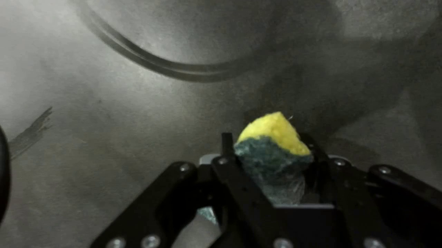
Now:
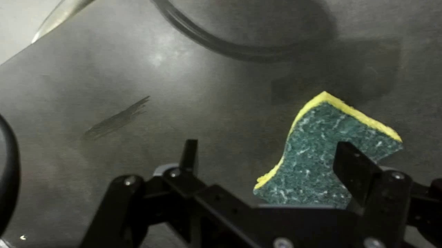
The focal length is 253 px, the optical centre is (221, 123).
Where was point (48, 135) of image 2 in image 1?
out of view
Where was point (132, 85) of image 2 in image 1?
[30, 96]
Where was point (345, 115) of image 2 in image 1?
moved
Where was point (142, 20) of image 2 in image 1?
[22, 19]
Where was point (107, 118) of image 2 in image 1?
[13, 138]
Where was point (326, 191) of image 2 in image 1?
hidden
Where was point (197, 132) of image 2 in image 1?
[113, 144]
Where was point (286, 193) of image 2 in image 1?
hidden
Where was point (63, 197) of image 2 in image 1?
out of view
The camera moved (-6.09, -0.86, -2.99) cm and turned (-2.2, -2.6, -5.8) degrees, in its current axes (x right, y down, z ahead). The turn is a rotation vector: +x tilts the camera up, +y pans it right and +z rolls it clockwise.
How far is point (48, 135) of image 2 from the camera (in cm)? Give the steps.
Same point in image 1: out of view, so can't triangulate
Depth ≈ 31.7 cm
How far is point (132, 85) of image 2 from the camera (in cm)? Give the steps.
Same point in image 1: (30, 96)
Lens distortion: small
Corrected for the turn = (30, 96) rotated by (2.2, 2.6, 5.8) degrees = (50, 69)
Shift in x = 50 − 132 = -82 px
Pixels from centre = 50 − 221 = -171 px
Depth = (focal length × move right − pixels from centre × move ahead) / shift = (253 × (-6.09) − (-171) × (-2.99)) / (-82) = (-1540.77 − 511.29) / (-82) = -2052.06 / (-82) = 25.0 cm
